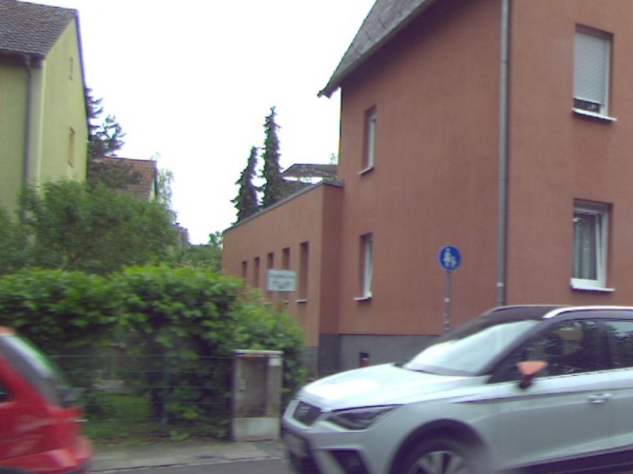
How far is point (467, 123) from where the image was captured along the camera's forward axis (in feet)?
46.1

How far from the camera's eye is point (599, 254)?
43.7ft

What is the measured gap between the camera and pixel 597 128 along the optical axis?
43.6ft

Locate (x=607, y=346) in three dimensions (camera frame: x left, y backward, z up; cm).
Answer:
(-223, -570, -80)

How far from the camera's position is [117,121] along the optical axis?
143 ft

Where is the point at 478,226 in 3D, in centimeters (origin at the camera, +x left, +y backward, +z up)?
(-280, -1337, 20)

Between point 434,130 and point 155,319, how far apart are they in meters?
6.68

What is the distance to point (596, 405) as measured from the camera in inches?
223

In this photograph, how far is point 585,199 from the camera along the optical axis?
13263 mm

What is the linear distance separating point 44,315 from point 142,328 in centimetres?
134

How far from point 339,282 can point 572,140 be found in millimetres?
8784

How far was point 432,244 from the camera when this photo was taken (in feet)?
41.4

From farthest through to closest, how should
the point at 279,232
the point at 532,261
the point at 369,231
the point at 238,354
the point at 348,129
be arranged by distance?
the point at 279,232 → the point at 348,129 → the point at 369,231 → the point at 532,261 → the point at 238,354

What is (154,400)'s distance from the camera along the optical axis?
38.3 ft

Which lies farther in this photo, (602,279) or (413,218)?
(413,218)

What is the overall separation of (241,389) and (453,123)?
262 inches

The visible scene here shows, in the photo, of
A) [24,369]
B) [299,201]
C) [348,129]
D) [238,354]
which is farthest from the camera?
[299,201]

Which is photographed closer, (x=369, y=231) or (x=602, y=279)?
(x=602, y=279)

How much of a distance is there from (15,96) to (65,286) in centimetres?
1615

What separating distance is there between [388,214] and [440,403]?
12.2 m

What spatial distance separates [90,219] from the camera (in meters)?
21.4

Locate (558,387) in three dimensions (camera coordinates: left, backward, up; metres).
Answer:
(-1.80, -5.61, -1.08)

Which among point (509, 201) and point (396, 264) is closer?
point (509, 201)
